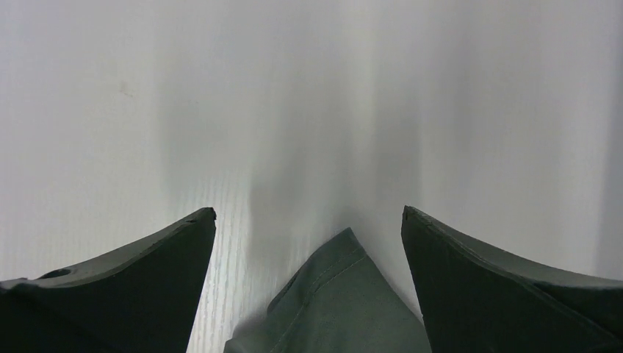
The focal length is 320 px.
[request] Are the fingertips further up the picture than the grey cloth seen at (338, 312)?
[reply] Yes.
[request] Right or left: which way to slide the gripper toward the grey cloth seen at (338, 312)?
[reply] Pretty sure it's right.
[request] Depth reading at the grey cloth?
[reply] Somewhere near 18.4cm.
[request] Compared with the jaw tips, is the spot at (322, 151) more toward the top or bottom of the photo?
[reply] The spot at (322, 151) is closer to the top edge than the jaw tips.
